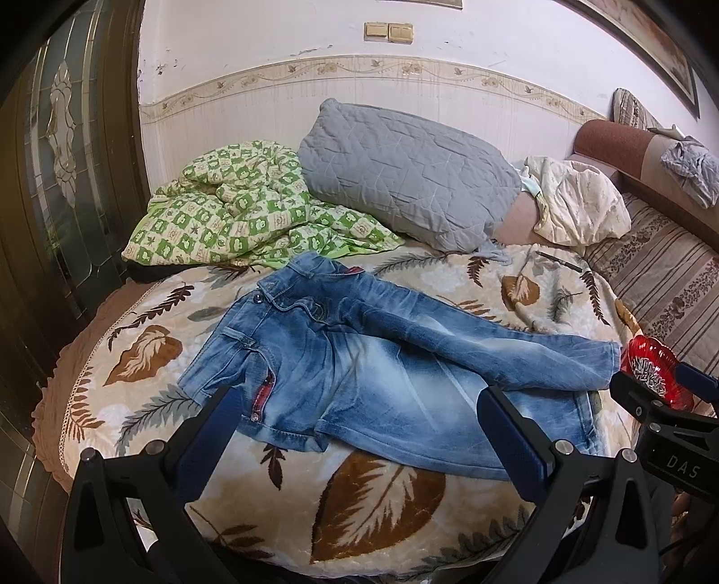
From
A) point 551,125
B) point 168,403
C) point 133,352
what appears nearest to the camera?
point 168,403

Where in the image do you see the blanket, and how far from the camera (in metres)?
(378, 503), 0.216 metres

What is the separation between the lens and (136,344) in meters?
0.347

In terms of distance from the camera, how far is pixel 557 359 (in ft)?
0.911

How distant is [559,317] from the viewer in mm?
412

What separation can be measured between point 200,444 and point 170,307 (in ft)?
1.644

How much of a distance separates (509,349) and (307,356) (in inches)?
10.03

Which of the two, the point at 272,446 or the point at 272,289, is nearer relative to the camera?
the point at 272,446

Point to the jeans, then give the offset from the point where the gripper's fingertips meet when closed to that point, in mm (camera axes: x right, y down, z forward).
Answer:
(359, 359), offset (2, 23, 182)

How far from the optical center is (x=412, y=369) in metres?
0.336

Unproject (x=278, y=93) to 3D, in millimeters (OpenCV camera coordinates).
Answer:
(-293, -790, 749)

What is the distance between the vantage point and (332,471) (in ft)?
0.793

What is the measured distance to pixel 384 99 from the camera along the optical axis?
0.765 metres

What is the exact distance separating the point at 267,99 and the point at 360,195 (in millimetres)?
627

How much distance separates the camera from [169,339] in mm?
365

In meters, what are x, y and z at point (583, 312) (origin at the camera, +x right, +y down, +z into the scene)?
(0.490, 0.009, 0.450)

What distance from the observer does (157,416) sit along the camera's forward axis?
10.32 inches

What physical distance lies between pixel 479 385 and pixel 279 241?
0.501 m

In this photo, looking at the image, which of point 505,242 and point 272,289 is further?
point 505,242
